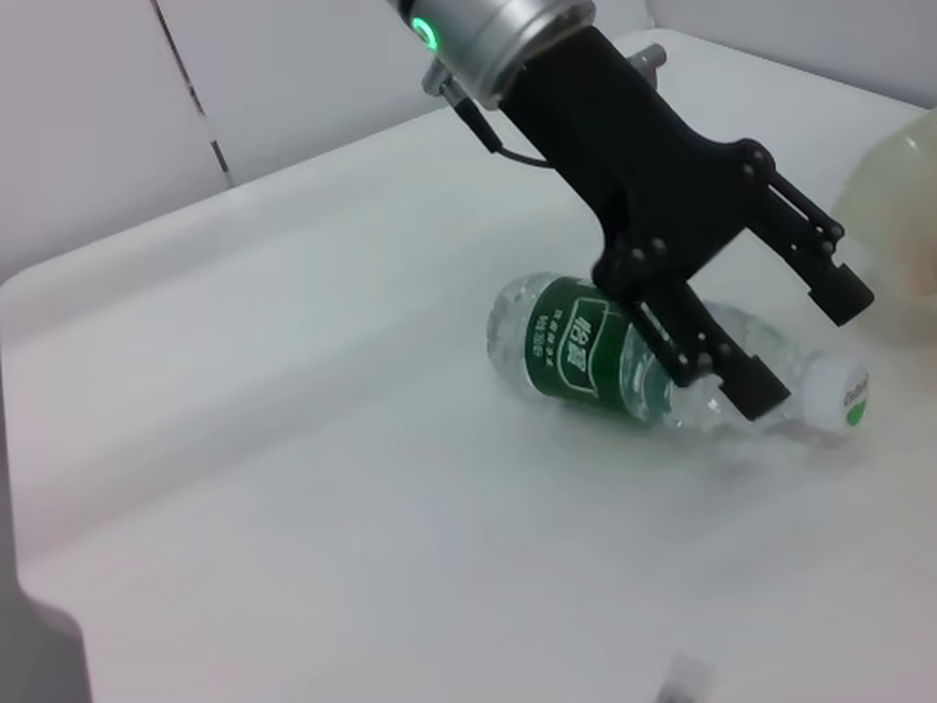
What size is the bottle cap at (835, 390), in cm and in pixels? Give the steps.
Physical span ≈ 3.2 cm
Endpoints: (835, 355), (835, 433)
Apparent span = 433 - 355 = 78 px
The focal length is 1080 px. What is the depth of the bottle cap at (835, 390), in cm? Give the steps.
Depth = focal length × physical span / apparent span = 1080 × 3.2 / 78 = 44.3 cm
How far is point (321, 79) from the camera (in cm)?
90.8
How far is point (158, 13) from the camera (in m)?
0.833
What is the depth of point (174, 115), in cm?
86.5
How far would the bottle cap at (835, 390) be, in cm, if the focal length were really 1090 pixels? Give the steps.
Depth = focal length × physical span / apparent span = 1090 × 3.2 / 78 = 44.7 cm
